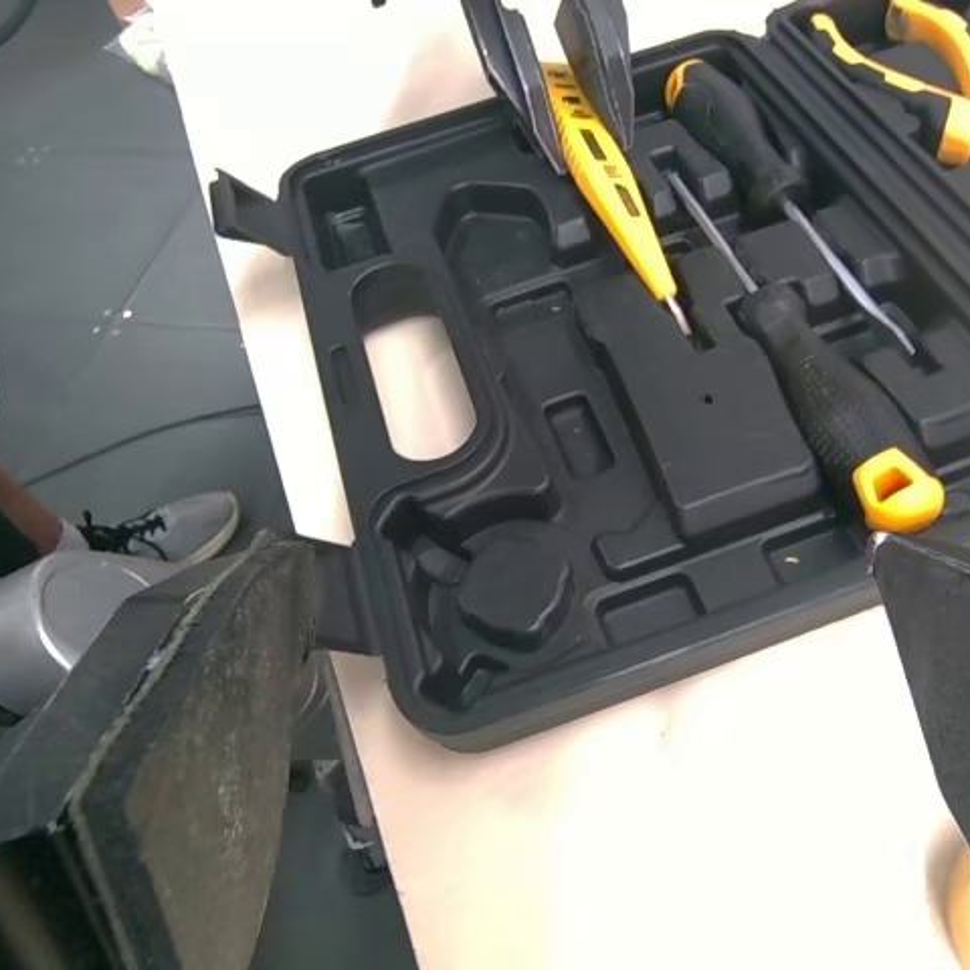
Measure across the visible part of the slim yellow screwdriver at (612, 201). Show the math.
Actual size ≈ 1.7 cm
Edges: (594, 211), (638, 189)
Apparent size = √((638 − 594)² + (211 − 189)²) = 49 px
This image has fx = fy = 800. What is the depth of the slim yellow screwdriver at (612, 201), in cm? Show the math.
Depth = focal length × actual size / apparent size = 800 × 1.7 / 49 = 27.8 cm
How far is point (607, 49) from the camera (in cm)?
27.6
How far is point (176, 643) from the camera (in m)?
0.068
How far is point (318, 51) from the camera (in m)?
0.413
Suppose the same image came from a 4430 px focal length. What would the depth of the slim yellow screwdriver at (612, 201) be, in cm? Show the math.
Depth = focal length × actual size / apparent size = 4430 × 1.7 / 49 = 153.7 cm
